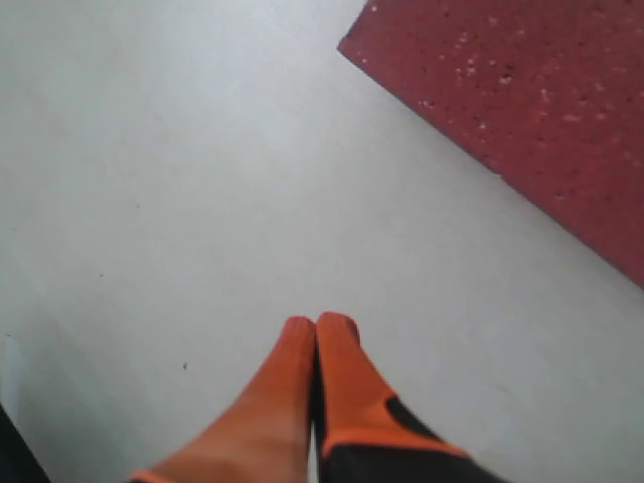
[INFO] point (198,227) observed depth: 12 inches
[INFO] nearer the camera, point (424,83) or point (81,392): point (424,83)
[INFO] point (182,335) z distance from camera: 12 inches
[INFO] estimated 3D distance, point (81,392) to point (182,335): 4 inches
